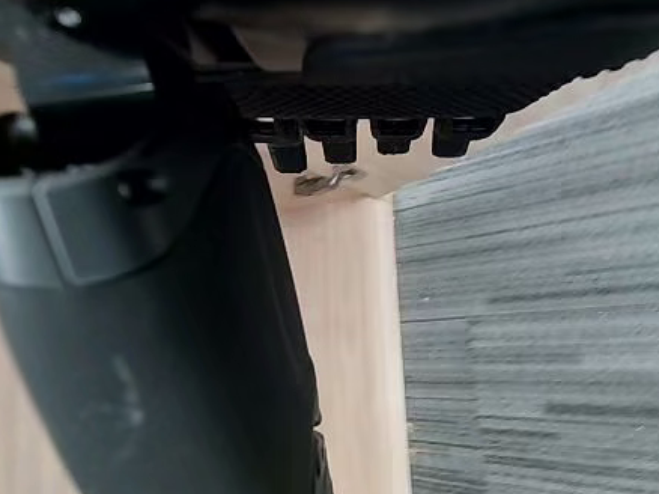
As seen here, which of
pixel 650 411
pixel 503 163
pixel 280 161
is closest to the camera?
pixel 280 161

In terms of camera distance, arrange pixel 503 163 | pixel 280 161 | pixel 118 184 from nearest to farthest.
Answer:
1. pixel 118 184
2. pixel 280 161
3. pixel 503 163

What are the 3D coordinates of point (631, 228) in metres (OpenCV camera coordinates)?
(0.376, -0.024, 0.532)

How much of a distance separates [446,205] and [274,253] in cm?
66.7

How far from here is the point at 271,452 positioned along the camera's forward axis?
2.81 inches

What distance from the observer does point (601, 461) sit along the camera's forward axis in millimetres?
526

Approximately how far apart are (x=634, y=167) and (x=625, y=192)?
0.103ft

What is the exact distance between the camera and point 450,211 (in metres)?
0.70

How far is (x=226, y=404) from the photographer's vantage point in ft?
0.21

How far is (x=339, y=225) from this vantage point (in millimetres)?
766

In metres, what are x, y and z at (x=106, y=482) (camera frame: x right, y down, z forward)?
(-0.031, 0.033, 0.066)

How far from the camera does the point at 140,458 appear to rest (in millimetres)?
63

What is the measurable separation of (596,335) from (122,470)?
61.0 centimetres

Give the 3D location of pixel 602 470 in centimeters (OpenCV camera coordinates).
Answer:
(33.6, 27.6, 52.4)

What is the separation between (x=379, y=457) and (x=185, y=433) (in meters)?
0.69

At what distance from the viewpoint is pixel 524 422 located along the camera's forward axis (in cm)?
59.1

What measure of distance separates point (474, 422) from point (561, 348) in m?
0.17

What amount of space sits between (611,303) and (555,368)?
0.364 ft

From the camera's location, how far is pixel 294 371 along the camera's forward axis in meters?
0.07

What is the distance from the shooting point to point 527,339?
0.60 metres

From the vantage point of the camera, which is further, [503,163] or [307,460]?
[503,163]

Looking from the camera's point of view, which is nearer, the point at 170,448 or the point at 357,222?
the point at 170,448

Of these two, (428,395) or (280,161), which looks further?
(428,395)
